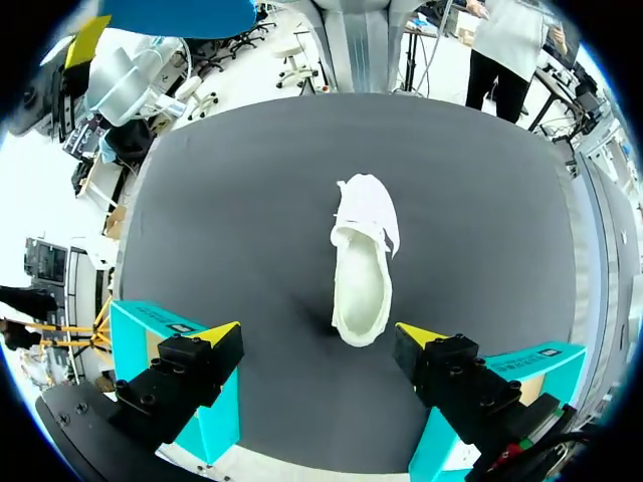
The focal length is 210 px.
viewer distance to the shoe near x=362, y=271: 11.4 inches
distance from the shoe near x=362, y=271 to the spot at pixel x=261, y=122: 19.6 inches
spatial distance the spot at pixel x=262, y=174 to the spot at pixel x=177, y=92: 87.7 inches
